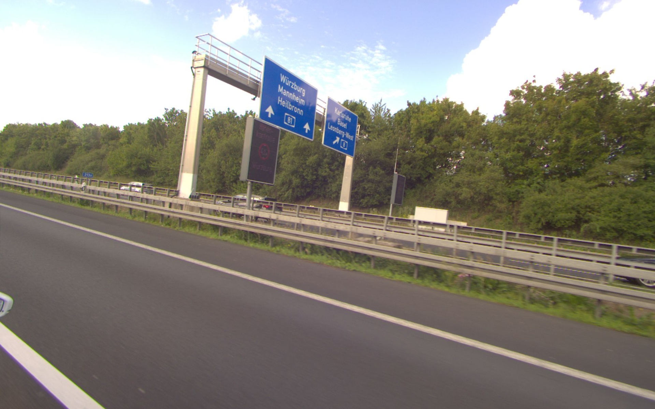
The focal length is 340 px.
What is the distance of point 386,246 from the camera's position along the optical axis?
370 inches

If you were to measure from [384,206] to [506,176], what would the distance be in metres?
11.2

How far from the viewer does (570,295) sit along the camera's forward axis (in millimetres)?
8492

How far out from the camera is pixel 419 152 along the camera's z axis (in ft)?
106

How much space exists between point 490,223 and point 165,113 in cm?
5219

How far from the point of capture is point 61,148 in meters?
71.6

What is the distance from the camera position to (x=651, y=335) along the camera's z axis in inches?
247

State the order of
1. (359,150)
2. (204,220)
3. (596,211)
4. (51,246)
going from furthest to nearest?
1. (359,150)
2. (596,211)
3. (204,220)
4. (51,246)

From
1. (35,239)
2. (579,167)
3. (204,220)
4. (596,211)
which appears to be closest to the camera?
(35,239)

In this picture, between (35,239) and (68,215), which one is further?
(68,215)

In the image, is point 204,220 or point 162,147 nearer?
point 204,220

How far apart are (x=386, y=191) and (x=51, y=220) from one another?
2709 cm

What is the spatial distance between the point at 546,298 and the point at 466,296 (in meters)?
2.50

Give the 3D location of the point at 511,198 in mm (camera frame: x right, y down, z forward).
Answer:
(15220, -1228, 28000)

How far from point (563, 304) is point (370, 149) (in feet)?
83.8

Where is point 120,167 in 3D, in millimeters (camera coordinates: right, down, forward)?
(-33947, -7303, 54751)

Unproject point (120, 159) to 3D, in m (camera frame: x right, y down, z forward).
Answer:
(-34.57, -8.70, 55.96)

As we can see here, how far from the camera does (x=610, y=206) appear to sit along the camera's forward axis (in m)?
23.2

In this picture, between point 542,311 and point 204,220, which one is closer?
point 542,311

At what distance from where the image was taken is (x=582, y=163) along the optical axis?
1121 inches

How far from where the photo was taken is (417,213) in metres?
27.4

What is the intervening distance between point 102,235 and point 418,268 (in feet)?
29.7

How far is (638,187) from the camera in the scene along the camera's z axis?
22.6 metres
